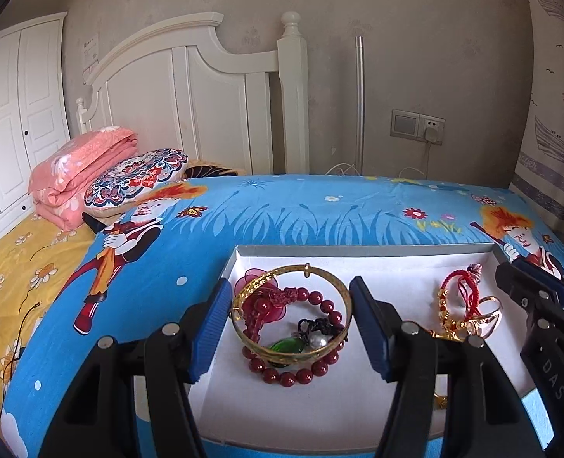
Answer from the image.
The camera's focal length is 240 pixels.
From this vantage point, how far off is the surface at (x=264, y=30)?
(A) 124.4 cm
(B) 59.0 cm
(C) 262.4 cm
(B) 59.0 cm
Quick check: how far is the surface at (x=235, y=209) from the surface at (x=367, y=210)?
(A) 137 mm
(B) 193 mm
(B) 193 mm
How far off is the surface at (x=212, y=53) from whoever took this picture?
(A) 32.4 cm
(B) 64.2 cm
(B) 64.2 cm
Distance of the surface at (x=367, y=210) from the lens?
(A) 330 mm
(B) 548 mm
(A) 330 mm
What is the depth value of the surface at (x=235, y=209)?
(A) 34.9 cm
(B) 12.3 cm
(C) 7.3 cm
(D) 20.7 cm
(A) 34.9 cm
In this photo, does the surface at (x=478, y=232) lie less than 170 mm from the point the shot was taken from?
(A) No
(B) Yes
(A) No
